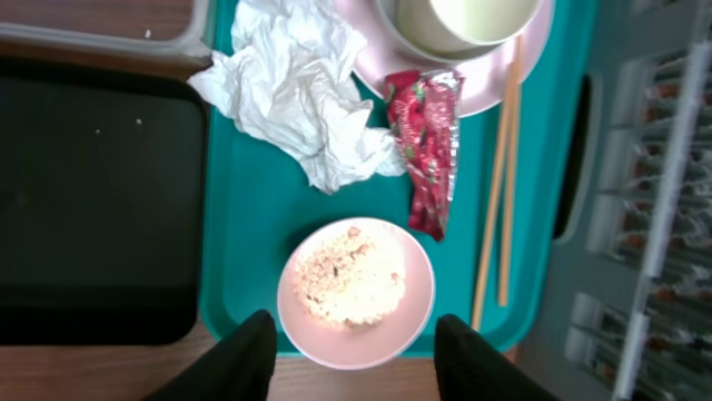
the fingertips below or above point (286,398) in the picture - above
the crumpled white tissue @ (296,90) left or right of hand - left
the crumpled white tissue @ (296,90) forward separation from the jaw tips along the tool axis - 18.3 centimetres
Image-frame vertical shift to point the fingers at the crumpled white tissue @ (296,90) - up
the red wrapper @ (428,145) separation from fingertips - 19.8 centimetres
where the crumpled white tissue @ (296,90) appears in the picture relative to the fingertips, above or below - above
